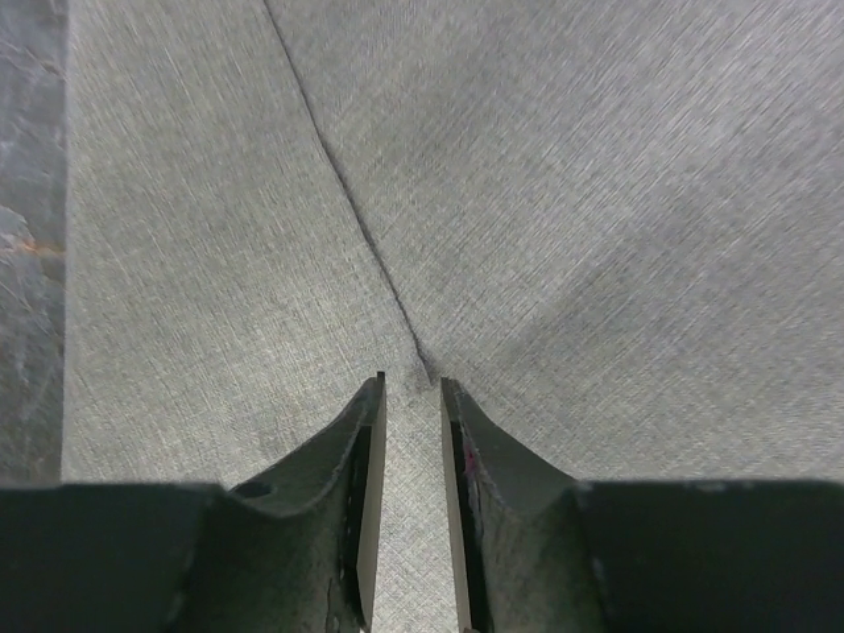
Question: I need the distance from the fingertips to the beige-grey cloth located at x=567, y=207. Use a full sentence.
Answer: The beige-grey cloth located at x=567, y=207 is located 7.1 centimetres from the end effector's fingertips.

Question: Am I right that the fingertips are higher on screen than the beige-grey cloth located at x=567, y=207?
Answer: No.

